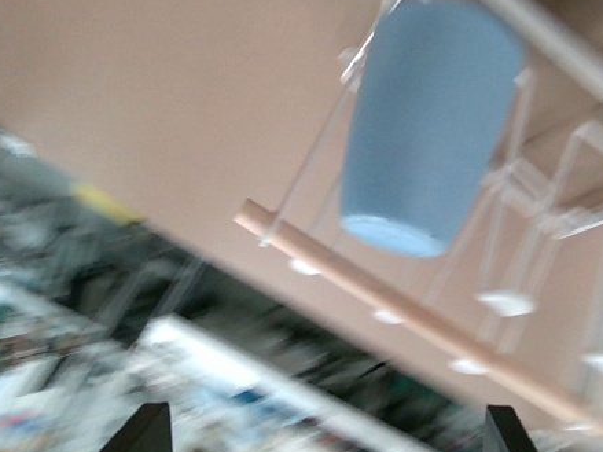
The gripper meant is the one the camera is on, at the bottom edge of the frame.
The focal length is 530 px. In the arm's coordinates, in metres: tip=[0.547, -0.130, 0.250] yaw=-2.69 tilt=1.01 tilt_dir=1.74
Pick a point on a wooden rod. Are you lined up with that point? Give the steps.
Wooden rod: pixel (426, 326)
Going straight down, the gripper lands at: (484, 77)
Gap right in the picture ~ 0.011 m (measured in the arm's xy plane; from this camera angle, the point appears left of the landing spot)
Gap up in the picture ~ -0.102 m
Picture right, in the arm's axes = (cos(yaw), sin(yaw)) = (cos(-2.69), sin(-2.69)) = (-0.900, -0.436)
Picture up, in the arm's axes = (-sin(yaw), cos(yaw)) = (0.436, -0.900)
Move = gap right * picture right + gap up * picture up = 0.011 * (-0.900, -0.436) + (-0.102) * (0.436, -0.900) = (-0.054, 0.087) m
Goal = tip + move = (0.547, -0.130) + (-0.054, 0.087) = (0.493, -0.043) m
Length of the move = sqrt((-0.054)**2 + 0.087**2) = 0.102 m
Lined up (within 0.02 m)? 0.102 >= 0.02, so no
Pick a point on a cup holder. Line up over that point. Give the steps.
Cup holder: pixel (577, 72)
Going straight down, the gripper lands at: (484, 77)
Gap right in the picture ~ 0.043 m
Gap up in the picture ~ -0.058 m
Picture right, in the arm's axes = (cos(yaw), sin(yaw)) = (cos(-2.69), sin(-2.69)) = (-0.900, -0.436)
Picture up, in the arm's axes = (-sin(yaw), cos(yaw)) = (0.436, -0.900)
Move = gap right * picture right + gap up * picture up = 0.043 * (-0.900, -0.436) + (-0.058) * (0.436, -0.900) = (-0.064, 0.033) m
Goal = tip + move = (0.547, -0.130) + (-0.064, 0.033) = (0.483, -0.097) m
Length of the move = sqrt((-0.064)**2 + 0.033**2) = 0.072 m
Lined up already (within 0.02 m)? 0.072 >= 0.02, so no
